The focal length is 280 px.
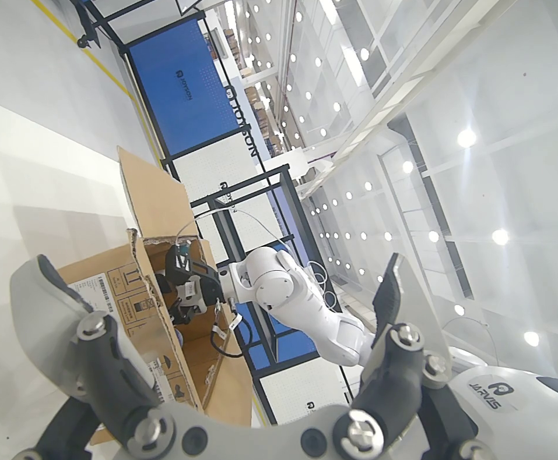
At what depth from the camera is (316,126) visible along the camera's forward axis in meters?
6.05

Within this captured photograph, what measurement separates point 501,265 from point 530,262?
0.40 m

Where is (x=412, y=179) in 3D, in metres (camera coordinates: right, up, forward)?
(2.445, 0.933, 5.325)

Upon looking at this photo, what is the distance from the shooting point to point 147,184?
39.2 centimetres

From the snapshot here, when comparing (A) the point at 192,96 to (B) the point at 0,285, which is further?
(A) the point at 192,96

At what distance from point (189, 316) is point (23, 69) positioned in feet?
6.10

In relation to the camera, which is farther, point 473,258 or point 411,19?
point 473,258

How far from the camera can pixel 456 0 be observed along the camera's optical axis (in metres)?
3.43

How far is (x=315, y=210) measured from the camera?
21.876 ft

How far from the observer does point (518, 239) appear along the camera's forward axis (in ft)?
13.62

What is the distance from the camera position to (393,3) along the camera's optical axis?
13.108ft

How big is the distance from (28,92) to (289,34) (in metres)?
5.04

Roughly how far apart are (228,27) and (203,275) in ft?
16.89

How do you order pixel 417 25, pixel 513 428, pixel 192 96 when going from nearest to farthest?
pixel 513 428 < pixel 192 96 < pixel 417 25

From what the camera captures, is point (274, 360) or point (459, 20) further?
point (459, 20)

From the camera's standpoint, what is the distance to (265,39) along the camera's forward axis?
17.357 feet

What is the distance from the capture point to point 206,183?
3.38m

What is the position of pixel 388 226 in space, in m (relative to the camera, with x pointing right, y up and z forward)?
(2.355, 0.078, 6.229)

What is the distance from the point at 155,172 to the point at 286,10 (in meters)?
5.61

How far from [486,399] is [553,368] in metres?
5.61

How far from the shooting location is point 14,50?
1.35 metres

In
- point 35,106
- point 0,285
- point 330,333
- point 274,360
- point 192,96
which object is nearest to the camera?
point 0,285

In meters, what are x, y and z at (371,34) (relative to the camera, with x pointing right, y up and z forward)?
(1.449, 3.064, 4.501)
